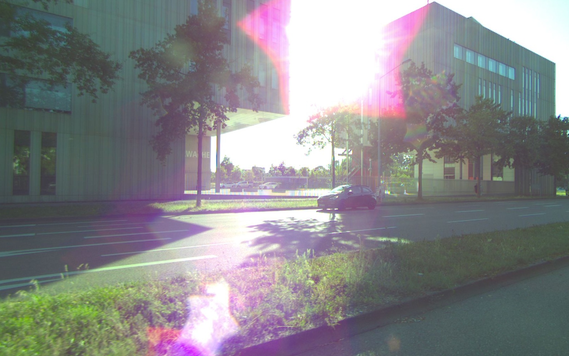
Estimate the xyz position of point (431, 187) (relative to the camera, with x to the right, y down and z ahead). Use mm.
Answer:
(18265, 1106, 42597)

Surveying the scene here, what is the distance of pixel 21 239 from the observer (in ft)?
26.2

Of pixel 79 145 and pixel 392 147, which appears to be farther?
pixel 392 147

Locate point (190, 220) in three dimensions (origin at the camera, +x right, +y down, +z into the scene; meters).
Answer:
(-3.44, 1.51, 12.23)

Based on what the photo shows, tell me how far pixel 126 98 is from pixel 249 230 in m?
17.4

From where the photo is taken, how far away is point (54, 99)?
66.7 feet

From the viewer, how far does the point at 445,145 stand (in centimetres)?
3448

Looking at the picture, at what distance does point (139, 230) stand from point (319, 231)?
17.1 feet

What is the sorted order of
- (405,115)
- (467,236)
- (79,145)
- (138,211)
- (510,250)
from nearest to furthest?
(510,250)
(467,236)
(138,211)
(79,145)
(405,115)

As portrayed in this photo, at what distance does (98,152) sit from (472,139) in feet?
115

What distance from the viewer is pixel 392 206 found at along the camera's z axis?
20.5m

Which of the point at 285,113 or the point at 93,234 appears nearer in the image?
the point at 93,234

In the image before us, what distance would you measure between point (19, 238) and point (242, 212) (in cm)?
896

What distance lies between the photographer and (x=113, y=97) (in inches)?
867

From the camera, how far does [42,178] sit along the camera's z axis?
1990 cm

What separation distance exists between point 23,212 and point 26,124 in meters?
8.95

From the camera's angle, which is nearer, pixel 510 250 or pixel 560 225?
pixel 510 250

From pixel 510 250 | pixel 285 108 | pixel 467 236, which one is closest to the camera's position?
pixel 510 250

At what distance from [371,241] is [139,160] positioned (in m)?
19.5

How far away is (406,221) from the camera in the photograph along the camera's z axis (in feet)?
39.4

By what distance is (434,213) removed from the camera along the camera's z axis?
15.8 m

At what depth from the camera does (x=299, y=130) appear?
78.0ft

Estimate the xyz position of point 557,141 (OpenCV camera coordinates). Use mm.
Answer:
(36542, -4716, 46230)
